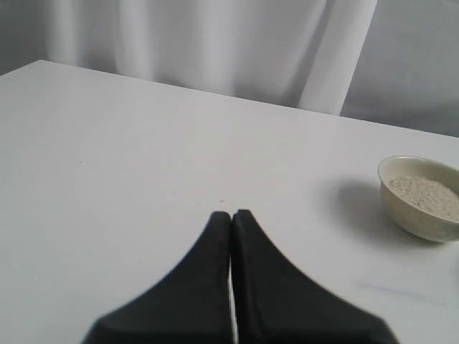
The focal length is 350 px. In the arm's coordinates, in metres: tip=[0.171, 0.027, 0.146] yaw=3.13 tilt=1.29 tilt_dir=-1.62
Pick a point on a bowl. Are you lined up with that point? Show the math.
Bowl: at (423, 197)
Spot straight below the gripper: below the picture
Error right in the picture ≈ 0.249 m
Error up in the picture ≈ 0.226 m
Picture right, in the arm's axes = (cos(yaw), sin(yaw)) = (cos(3.13), sin(3.13)) = (-1.000, 0.012)
Picture up, in the arm's axes = (-sin(yaw), cos(yaw)) = (-0.012, -1.000)
Move = error right · picture right + error up · picture up = 0.249 · (-1.000, 0.012) + 0.226 · (-0.012, -1.000) = (-0.252, -0.223) m
New position = tip + move = (0.171, 0.027) + (-0.252, -0.223) = (-0.081, -0.196) m
Distance to move = √((-0.252)² + (-0.223)²) = 0.337 m
Lined up (within 0.02 m)? 0.337 ≥ 0.02, so no
